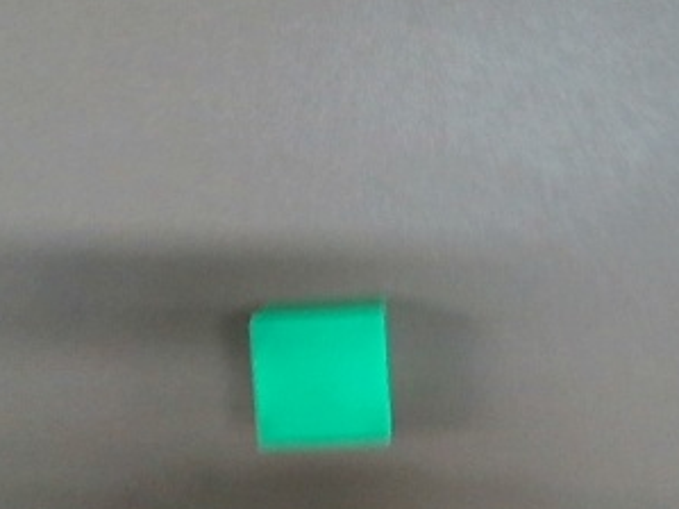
[request] how wide the green cube is (cm)?
[reply] 3.5 cm.
[request] i need the depth for the green cube
Give it in cm.
[reply] 22.9 cm.
